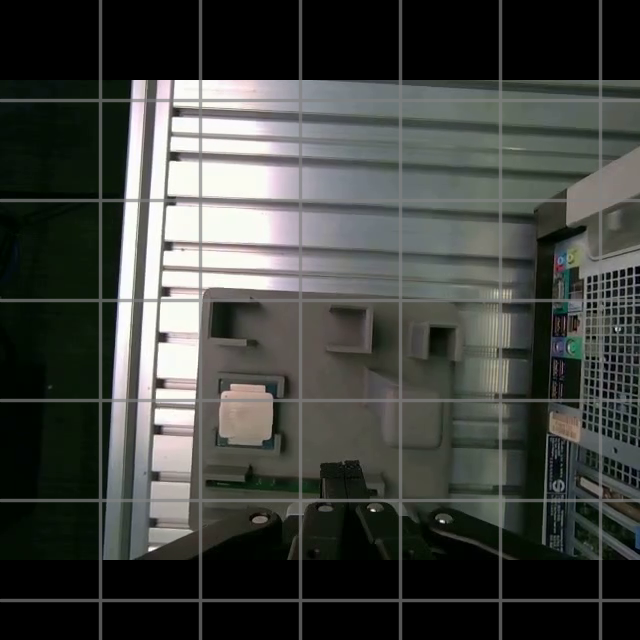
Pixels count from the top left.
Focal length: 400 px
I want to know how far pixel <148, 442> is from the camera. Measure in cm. Close to 34.1 cm.
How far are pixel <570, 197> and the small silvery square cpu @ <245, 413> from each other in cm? Just about 29.7 cm.
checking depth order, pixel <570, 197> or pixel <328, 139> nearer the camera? Pixel <570, 197> sits closer.
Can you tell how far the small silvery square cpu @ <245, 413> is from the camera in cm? Roughly 32.1 cm.
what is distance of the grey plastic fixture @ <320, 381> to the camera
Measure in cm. Close to 33.7 cm.
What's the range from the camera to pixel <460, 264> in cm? The camera is 34.8 cm from pixel <460, 264>.
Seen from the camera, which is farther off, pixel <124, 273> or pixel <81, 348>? Pixel <81, 348> is more distant.
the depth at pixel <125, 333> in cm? Looks like 34.2 cm.
